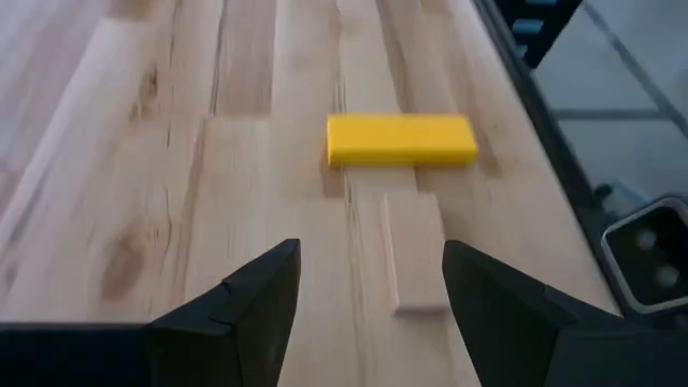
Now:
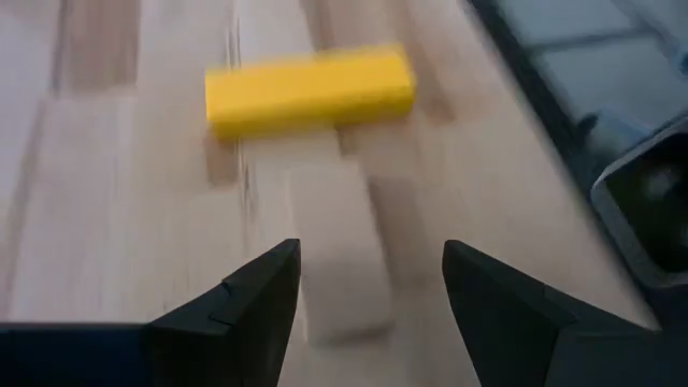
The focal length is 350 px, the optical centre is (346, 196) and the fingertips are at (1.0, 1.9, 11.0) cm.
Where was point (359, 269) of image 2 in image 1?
[431, 270]
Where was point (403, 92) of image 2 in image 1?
[465, 152]
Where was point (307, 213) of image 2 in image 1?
[398, 229]
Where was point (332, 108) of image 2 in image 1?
[415, 155]
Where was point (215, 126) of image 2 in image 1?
[333, 155]
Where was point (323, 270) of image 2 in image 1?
[406, 267]
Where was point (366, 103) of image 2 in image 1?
[438, 155]
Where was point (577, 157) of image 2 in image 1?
[589, 216]
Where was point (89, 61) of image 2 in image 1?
[236, 93]
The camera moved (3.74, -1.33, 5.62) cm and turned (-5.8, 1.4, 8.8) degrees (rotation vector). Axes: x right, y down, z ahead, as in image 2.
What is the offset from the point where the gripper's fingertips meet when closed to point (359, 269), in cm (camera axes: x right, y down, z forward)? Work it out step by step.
Same point in image 1: (431, 270)
Lens distortion: small
Without the rotation = (431, 270) rotated by (5.8, -1.4, -8.8) degrees = (428, 221)
Shift in x = 428 − 359 = 69 px
Pixels from centre = 428 − 346 = 82 px
Depth = (focal length × move right − pixels from centre × move ahead) / shift = (350 × 3.74 − 82 × 5.62) / 69 = (1309 − 460.84) / 69 = 848.16 / 69 = 12.3 cm
Right of the camera = (x − centre x) × depth / focal length = (359 − 346) × 12.3 / 350 = 0.5 cm
Down from the camera = (y − centre y) × depth / focal length = (269 − 196) × 12.3 / 350 = 2.6 cm
From the fingertips = (right, down, depth) − fingertips = (0.5, 2.6, 12.3) − (1.0, 1.9, 11.0) = (-0.5, 0.7, 1.3) cm
Between the fingers? maybe
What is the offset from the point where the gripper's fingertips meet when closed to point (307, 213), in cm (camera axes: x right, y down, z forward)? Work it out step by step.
Same point in image 1: (398, 229)
Lens distortion: small
Without the rotation = (398, 229) rotated by (5.8, -1.4, -8.8) degrees = (391, 186)
Shift in x = 391 − 307 = 84 px
Pixels from centre = 391 − 346 = 45 px
Depth = (focal length × move right − pixels from centre × move ahead) / shift = (350 × 3.74 − 45 × 5.62) / 84 = (1309 − 252.9) / 84 = 1056.1 / 84 = 12.6 cm
Right of the camera = (x − centre x) × depth / focal length = (307 − 346) × 12.6 / 350 = -1.4 cm
Down from the camera = (y − centre y) × depth / focal length = (213 − 196) × 12.6 / 350 = 0.6 cm
From the fingertips = (right, down, depth) − fingertips = (-1.4, 0.6, 12.6) − (1.0, 1.9, 11.0) = (-2.4, -1.3, 1.6) cm
Between the fingers? no
